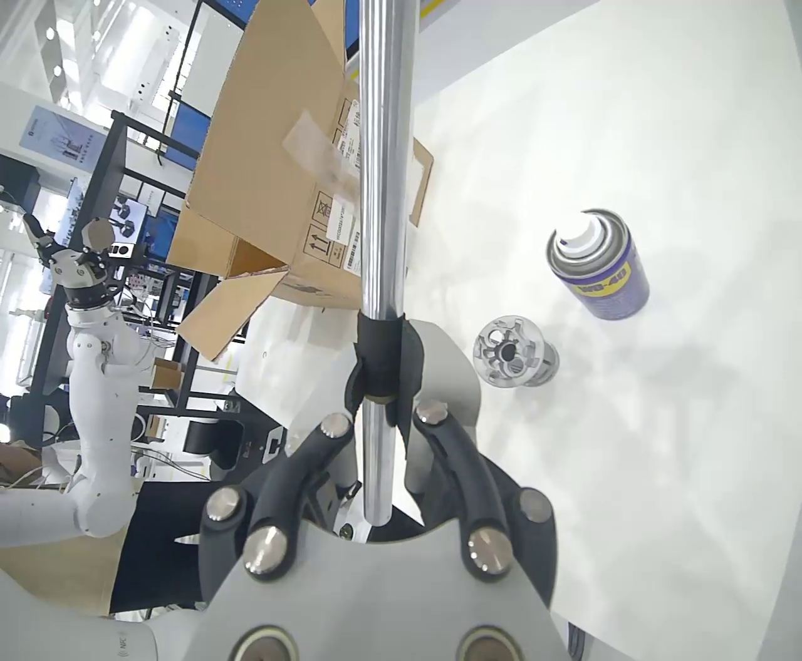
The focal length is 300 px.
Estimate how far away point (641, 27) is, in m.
0.25
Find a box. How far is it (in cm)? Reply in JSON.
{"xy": [254, 219], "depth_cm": 26.7}
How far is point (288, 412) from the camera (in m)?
0.61
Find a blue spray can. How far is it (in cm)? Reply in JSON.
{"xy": [591, 253], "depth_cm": 16.6}
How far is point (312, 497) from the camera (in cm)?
7.2
